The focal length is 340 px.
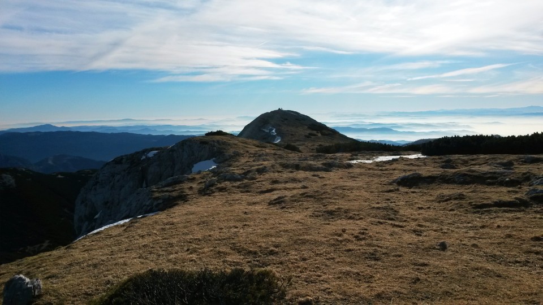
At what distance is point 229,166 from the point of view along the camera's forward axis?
1318 inches

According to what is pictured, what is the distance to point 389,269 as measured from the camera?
10.6 m

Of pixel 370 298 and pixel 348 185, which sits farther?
pixel 348 185

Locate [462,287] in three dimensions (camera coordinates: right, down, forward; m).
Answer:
(5.18, 3.65, 9.11)

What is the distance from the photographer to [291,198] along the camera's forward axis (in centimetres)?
2059

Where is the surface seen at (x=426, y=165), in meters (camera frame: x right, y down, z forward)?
(12.76, 1.05, 27.80)

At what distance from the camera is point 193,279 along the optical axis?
9656 mm

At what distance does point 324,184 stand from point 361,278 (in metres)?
13.2

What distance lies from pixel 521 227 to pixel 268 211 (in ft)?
36.5

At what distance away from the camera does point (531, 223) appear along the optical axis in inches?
516

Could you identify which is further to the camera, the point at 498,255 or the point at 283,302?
the point at 498,255

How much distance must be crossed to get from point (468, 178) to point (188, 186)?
20044 mm

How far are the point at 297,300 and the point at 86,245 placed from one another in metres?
13.0

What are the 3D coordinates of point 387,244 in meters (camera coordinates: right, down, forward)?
(4.30, 3.43, 12.52)

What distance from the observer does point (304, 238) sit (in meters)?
13.7

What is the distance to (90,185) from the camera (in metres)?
50.9

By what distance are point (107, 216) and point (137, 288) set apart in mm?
33553

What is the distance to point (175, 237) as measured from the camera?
51.1ft

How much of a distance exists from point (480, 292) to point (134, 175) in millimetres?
44127

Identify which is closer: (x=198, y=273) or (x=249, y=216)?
(x=198, y=273)

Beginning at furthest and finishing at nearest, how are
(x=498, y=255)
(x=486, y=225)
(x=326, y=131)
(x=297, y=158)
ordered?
(x=326, y=131), (x=297, y=158), (x=486, y=225), (x=498, y=255)

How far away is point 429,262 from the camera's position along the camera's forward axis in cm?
1074

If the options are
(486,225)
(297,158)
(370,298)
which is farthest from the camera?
(297,158)
